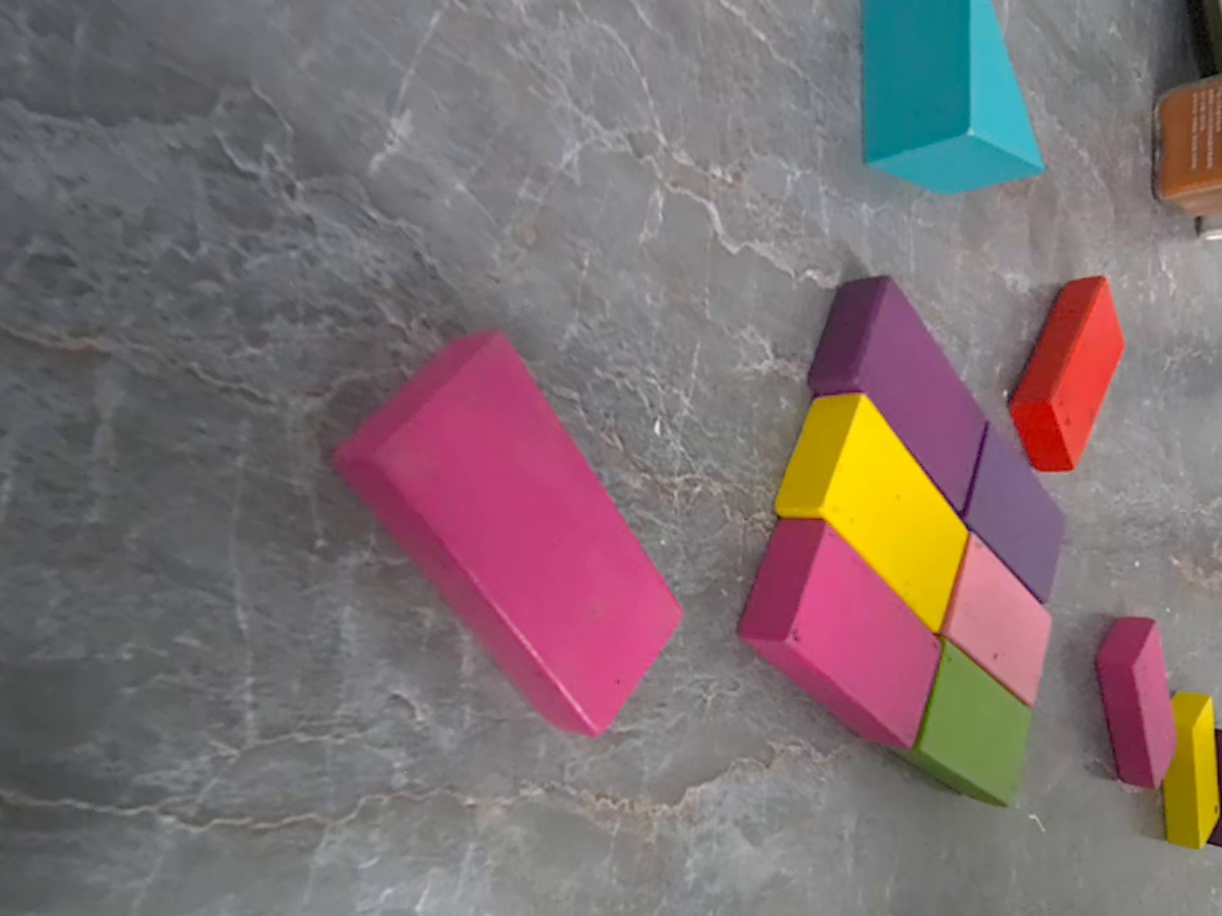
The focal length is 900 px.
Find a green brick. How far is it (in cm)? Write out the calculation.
Pixel: (971, 748)
Endpoints: (954, 789), (995, 680)
Apparent span = √((995 − 954)² + (789 − 680)²) = 116 px
Actual span ≈ 3.2 cm
Distance from the camera = focal length × actual span / apparent span = 900 × 3.2 / 116 = 24.8 cm
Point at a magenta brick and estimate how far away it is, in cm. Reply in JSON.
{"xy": [463, 464], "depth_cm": 13.3}
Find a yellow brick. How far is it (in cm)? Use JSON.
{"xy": [854, 480], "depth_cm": 20.5}
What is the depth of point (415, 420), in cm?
12.7
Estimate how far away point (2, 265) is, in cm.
10.5
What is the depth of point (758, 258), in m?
0.201
